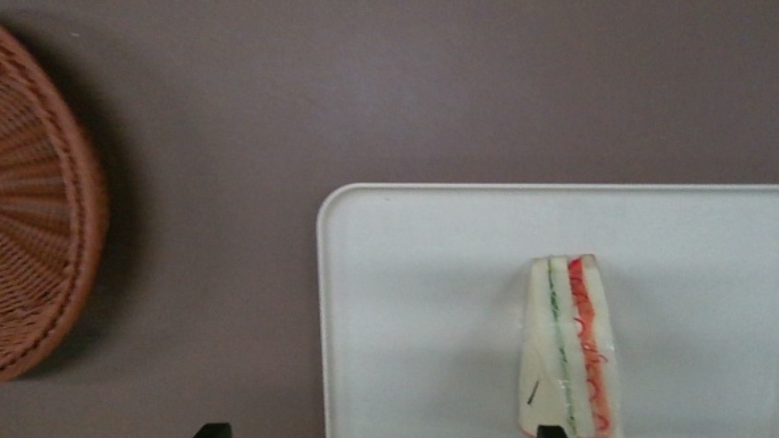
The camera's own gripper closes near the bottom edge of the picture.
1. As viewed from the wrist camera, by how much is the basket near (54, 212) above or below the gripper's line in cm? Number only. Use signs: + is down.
-5.5
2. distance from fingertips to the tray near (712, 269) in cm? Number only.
32.1
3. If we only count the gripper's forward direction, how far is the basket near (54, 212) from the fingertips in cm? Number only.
24.4
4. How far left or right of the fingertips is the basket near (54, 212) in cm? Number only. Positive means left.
27.4
